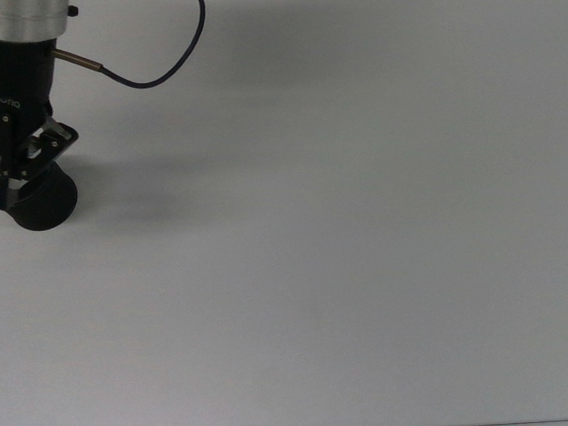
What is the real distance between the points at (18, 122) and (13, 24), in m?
0.103
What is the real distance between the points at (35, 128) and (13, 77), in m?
0.056
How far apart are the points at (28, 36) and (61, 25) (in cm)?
3.2
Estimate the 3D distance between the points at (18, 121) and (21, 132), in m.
0.011
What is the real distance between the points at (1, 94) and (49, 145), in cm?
6.1
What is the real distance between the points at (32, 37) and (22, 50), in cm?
1.8
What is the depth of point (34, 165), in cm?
61.4
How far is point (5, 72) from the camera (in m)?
0.557
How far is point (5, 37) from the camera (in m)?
0.537
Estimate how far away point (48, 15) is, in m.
0.548
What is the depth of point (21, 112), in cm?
59.5
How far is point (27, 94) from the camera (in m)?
0.577
